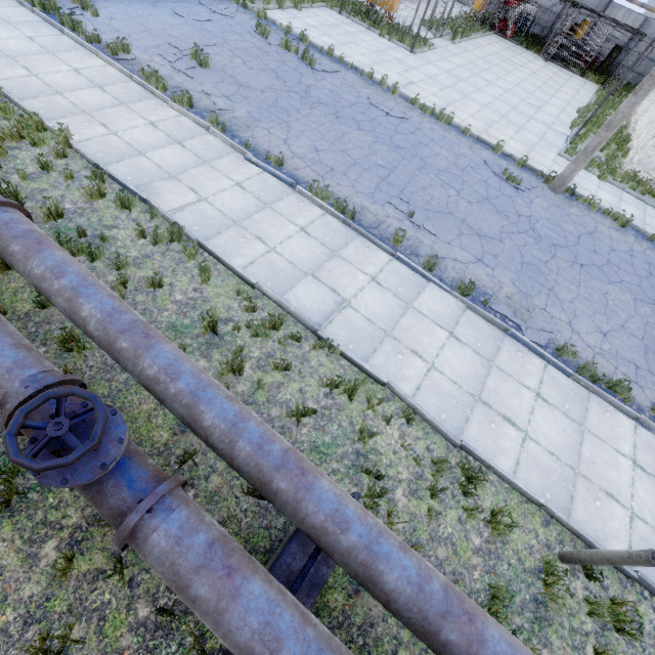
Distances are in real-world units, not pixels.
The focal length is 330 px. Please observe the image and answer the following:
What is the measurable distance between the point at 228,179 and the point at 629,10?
1460 inches

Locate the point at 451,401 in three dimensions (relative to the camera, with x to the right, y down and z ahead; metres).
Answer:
(2.23, 1.33, 5.87)

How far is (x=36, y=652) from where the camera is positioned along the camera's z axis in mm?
3037

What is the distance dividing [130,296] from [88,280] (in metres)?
1.48

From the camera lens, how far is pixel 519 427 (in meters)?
5.88

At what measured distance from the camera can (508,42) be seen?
1005 inches

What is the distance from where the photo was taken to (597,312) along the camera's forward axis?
8.44 meters

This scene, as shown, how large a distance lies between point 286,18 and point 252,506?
67.5ft

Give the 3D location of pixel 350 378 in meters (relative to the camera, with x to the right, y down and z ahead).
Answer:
(0.40, 0.87, 5.64)

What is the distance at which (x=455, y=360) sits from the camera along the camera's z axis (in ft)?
21.1

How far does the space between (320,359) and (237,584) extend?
134 inches

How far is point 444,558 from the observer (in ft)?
14.6

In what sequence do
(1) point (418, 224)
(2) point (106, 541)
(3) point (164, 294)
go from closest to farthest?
(2) point (106, 541), (3) point (164, 294), (1) point (418, 224)

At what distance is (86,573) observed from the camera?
11.6ft

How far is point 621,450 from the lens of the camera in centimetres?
617

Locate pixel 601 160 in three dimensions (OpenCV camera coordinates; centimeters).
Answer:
(1262, -772, 1510)

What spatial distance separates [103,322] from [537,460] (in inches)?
271

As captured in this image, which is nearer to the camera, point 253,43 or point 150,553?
point 150,553

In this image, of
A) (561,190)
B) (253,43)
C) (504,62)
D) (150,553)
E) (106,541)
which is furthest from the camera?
(504,62)

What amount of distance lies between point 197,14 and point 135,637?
18921 mm

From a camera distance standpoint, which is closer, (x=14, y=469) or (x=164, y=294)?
(x=14, y=469)

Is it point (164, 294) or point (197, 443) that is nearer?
point (197, 443)

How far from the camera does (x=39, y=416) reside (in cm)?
313
